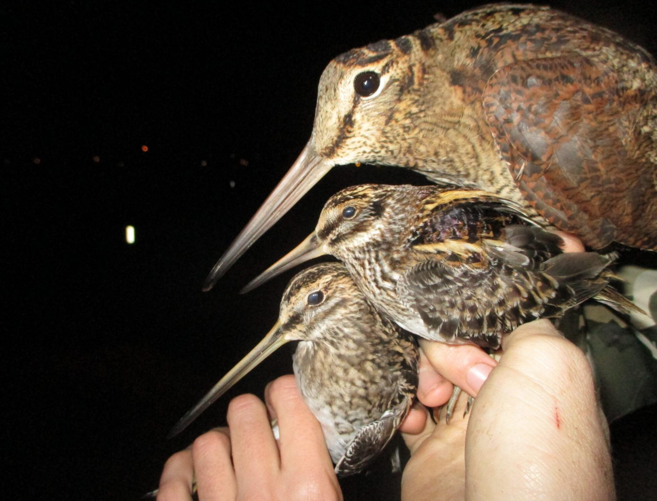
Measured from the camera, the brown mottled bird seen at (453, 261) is 180 millimetres away.
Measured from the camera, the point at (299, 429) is 234 millimetres away.
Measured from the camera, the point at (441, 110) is 196 millimetres away.
